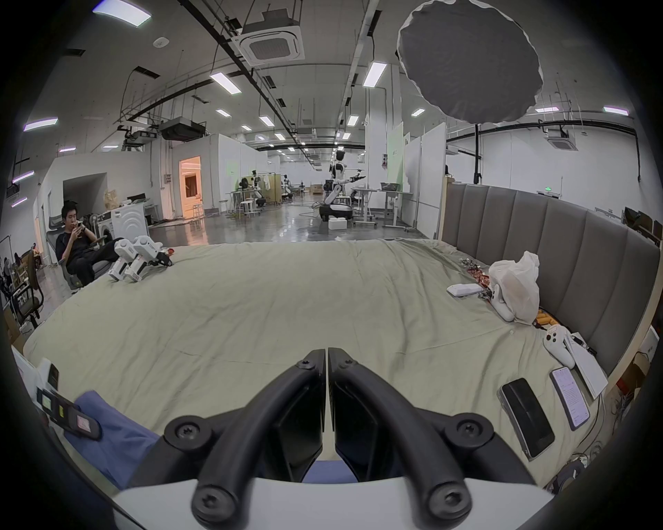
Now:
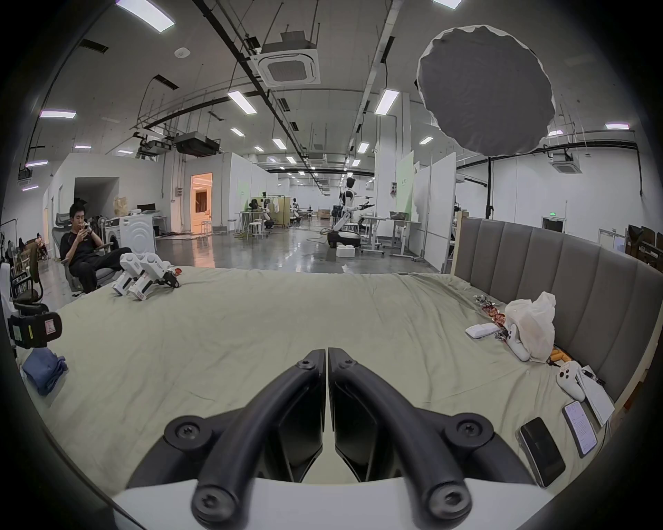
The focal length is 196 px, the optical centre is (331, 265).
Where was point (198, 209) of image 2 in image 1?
[188, 194]
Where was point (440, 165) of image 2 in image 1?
[430, 135]
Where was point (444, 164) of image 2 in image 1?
[434, 135]
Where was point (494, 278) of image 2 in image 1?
[479, 242]
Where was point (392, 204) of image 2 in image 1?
[383, 175]
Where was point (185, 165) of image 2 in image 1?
[172, 152]
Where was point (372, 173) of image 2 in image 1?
[363, 146]
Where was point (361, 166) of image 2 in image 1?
[351, 139]
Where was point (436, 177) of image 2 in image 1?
[426, 148]
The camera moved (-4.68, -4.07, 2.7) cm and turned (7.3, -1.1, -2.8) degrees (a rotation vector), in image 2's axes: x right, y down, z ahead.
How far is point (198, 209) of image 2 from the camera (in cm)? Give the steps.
In image 1: (188, 194)
Lens distortion: too large to triangulate
Depth ≈ 601.8 cm
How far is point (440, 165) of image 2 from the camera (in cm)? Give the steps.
In image 1: (430, 135)
Lens distortion: too large to triangulate
Depth ≈ 246.5 cm
